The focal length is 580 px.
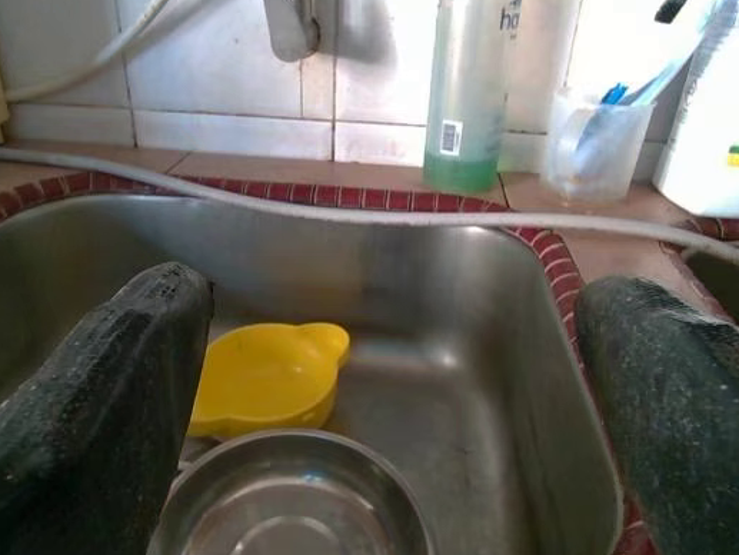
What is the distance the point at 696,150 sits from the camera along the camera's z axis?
1.407ft

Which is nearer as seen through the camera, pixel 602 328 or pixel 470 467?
pixel 602 328

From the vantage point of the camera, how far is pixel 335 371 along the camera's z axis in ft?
1.406

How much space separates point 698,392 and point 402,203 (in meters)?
0.387

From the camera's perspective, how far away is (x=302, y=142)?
1.682 feet

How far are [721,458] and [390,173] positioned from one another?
1.450ft

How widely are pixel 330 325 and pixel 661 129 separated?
302 mm

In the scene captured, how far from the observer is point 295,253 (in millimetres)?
456

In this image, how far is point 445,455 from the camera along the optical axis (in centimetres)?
41.8

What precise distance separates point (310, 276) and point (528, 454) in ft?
0.688

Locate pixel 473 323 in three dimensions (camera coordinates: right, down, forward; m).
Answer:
(0.080, 0.036, 0.456)

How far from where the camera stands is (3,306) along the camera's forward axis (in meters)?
0.411

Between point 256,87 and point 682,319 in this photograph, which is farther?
point 256,87

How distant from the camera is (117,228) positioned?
457 mm

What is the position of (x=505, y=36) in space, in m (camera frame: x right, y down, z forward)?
(0.095, -0.171, 0.406)

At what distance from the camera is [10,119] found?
1.691 ft

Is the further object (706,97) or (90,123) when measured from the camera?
(90,123)

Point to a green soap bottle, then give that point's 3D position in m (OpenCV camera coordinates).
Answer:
(470, 56), at (0.072, -0.158, 0.409)
